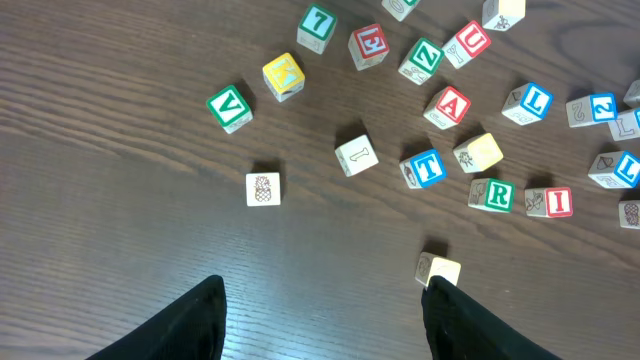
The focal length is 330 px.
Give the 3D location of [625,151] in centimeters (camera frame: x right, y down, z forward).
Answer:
(32.7, -3.1, 34.6)

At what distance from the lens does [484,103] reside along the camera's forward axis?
1.186 ft

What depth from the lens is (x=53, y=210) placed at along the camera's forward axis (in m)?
0.304

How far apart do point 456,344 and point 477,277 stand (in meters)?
0.316

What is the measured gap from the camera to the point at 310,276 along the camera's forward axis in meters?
0.330

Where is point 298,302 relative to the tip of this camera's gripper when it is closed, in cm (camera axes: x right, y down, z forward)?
(-2.3, 8.9, 23.2)

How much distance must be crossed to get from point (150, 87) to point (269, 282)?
0.227 meters

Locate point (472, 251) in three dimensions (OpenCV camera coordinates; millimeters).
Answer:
(164, 77, 352)

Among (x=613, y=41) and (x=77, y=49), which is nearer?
(x=77, y=49)

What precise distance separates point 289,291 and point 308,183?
0.110 meters

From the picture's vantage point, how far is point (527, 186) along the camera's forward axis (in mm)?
363

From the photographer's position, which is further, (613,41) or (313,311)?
(613,41)

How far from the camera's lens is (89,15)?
0.317 metres

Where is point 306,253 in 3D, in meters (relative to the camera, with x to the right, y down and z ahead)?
(-0.016, 0.074, 0.330)

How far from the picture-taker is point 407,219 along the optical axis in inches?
13.57

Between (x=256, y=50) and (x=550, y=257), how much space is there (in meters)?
0.394

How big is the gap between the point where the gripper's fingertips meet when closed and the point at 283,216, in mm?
237

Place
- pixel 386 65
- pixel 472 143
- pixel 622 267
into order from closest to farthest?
pixel 472 143 < pixel 386 65 < pixel 622 267

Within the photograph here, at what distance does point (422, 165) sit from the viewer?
1.042 ft

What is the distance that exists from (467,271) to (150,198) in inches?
13.24

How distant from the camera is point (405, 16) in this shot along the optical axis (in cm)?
34.6

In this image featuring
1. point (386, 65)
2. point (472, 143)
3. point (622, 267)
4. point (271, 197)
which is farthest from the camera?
point (622, 267)

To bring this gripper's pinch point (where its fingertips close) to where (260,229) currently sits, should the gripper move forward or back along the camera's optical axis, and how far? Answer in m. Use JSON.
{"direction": "forward", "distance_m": 0.231}

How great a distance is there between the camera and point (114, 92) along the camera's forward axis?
0.316 m

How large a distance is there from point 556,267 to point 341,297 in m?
0.248

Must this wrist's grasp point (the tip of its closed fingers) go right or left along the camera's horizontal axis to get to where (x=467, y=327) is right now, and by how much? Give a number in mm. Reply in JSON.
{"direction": "right", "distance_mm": 32}

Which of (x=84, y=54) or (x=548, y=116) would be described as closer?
(x=84, y=54)
